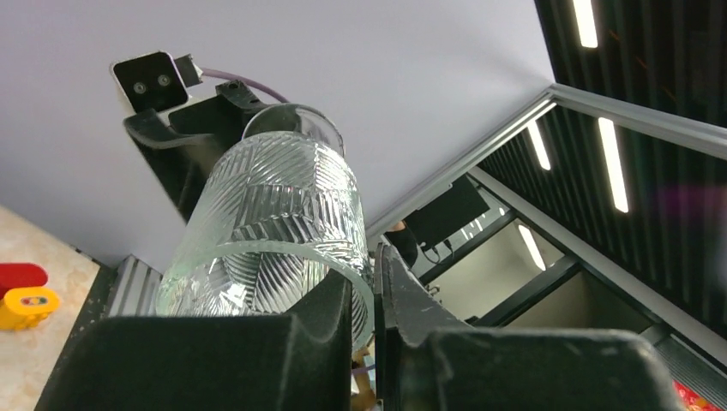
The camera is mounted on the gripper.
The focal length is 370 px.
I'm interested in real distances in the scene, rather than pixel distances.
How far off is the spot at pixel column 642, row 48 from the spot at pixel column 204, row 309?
I'd say 2419 mm.
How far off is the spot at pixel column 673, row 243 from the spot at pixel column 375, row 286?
I'd say 3246 mm.
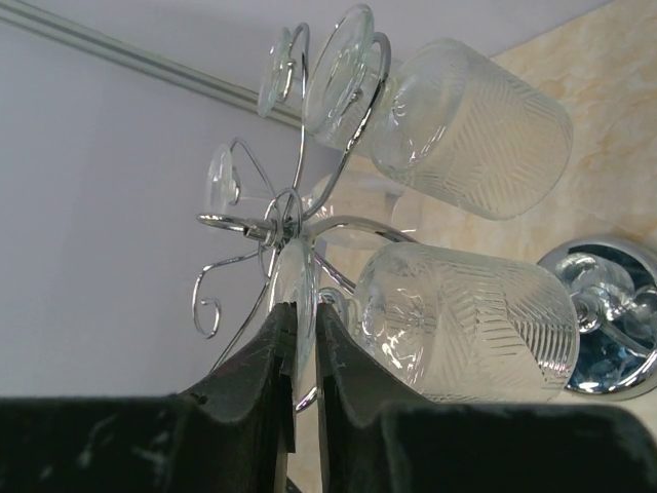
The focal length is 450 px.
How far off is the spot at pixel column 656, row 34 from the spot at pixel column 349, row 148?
I'd say 420 mm.
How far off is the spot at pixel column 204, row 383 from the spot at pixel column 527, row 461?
I'd say 63 mm.
